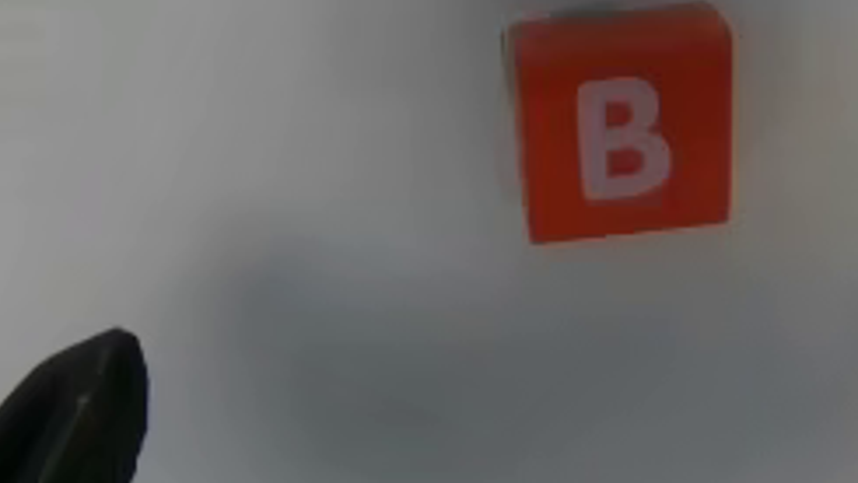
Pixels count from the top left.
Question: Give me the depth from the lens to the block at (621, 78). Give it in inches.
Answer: In camera coordinates, the block at (621, 78) has a depth of 6.0 inches.

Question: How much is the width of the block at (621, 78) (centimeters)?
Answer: From the image, the width of the block at (621, 78) is estimated at 2.9 centimeters.

